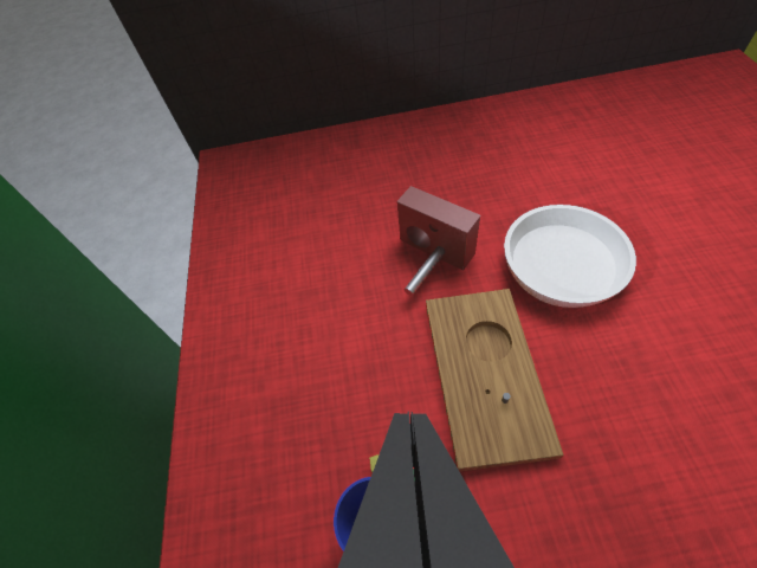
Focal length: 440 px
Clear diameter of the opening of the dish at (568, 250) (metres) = 0.12
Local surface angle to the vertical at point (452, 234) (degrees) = 0
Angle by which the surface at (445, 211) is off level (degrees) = 0
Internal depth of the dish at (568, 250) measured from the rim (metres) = 0.02
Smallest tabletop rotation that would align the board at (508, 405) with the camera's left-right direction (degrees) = 84
